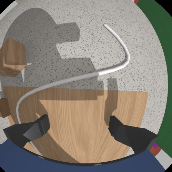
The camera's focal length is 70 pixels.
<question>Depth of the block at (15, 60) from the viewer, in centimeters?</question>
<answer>I'd say 5.9cm.</answer>
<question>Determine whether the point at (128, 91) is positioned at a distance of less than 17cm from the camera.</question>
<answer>yes</answer>
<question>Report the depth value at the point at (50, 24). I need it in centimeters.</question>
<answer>It's about 8.5cm away.</answer>
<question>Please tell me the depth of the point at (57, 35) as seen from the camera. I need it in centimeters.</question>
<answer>It's about 8.7cm away.</answer>
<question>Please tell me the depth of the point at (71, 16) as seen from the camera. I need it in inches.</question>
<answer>Roughly 3.4in.</answer>
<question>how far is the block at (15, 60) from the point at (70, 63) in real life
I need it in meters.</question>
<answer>I get 0.084m.</answer>
